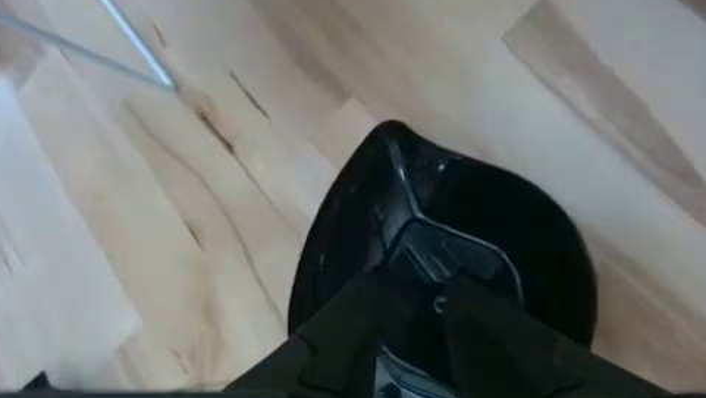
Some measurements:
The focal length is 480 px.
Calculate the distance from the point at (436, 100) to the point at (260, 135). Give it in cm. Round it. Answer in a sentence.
They're about 7cm apart.
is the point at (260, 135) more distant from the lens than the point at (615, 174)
Yes
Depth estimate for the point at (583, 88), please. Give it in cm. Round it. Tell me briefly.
15cm or so.
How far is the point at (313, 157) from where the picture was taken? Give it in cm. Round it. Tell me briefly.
Depth: 18cm.
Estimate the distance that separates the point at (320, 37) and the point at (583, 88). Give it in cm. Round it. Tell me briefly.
approx 10cm
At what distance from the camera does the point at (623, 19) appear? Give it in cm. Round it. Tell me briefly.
Roughly 14cm from the viewpoint.
